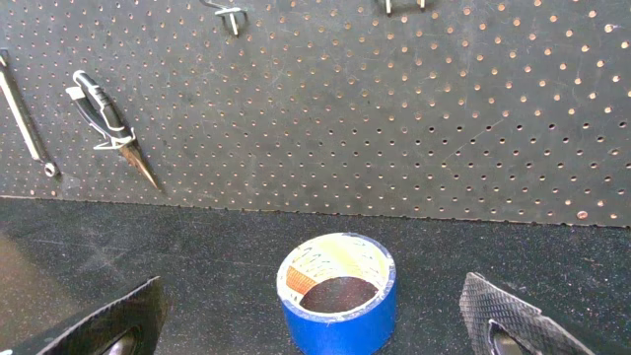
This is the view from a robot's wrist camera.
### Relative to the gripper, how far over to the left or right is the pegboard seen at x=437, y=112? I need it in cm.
10 cm to the right

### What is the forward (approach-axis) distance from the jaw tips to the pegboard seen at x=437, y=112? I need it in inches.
Roughly 9 in

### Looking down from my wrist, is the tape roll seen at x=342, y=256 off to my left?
Nope

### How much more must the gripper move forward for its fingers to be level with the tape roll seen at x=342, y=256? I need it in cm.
Roughly 13 cm

